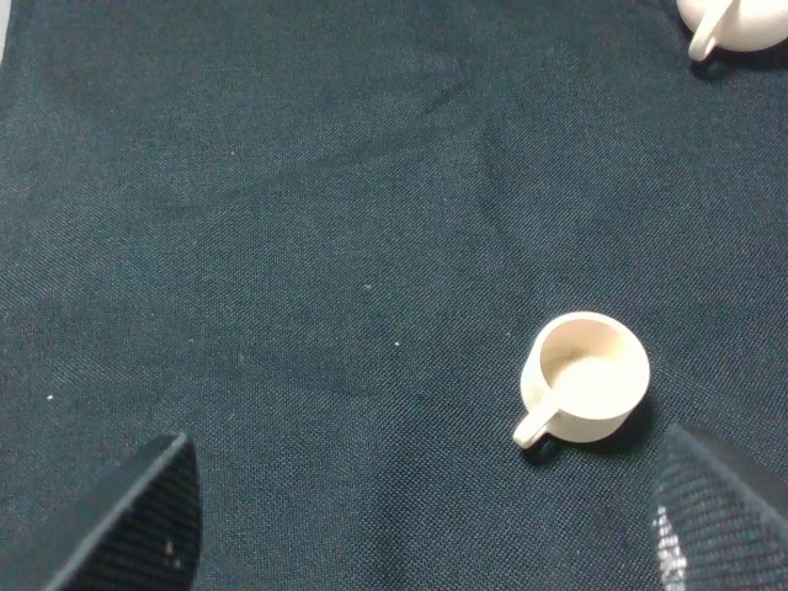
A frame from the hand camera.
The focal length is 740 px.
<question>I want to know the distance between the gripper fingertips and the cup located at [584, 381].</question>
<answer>26.6 cm</answer>
